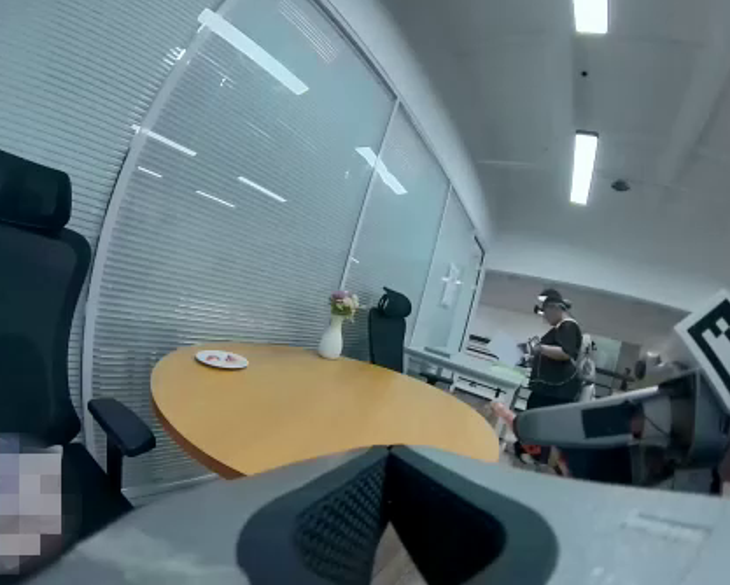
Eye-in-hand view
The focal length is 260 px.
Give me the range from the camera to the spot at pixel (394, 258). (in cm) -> About 183.9 centimetres
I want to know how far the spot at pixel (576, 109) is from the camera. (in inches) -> About 74.9 inches
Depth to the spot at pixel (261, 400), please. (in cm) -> About 55.0 centimetres
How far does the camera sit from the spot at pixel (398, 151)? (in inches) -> About 65.3 inches
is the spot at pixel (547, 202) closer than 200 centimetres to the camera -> No
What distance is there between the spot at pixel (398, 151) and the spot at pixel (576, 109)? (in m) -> About 2.091 metres
